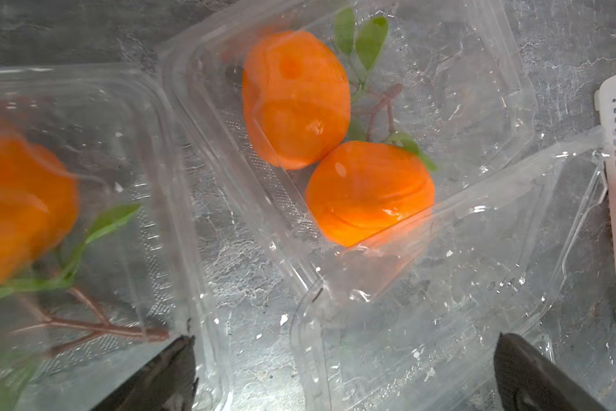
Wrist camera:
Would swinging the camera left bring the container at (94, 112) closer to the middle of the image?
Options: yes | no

yes

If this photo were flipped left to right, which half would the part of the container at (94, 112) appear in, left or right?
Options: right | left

right

